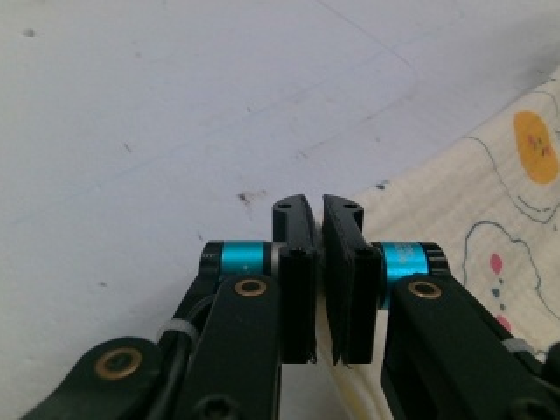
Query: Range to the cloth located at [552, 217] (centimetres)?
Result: ~19.8 centimetres
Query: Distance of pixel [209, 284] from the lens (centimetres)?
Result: ~8.1 centimetres
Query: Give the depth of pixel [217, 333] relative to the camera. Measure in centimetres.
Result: ~5.9 centimetres
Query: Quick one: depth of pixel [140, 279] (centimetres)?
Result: ~13.8 centimetres
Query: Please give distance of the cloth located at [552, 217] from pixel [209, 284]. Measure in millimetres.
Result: ~197 millimetres
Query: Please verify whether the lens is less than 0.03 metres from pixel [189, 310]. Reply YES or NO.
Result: NO
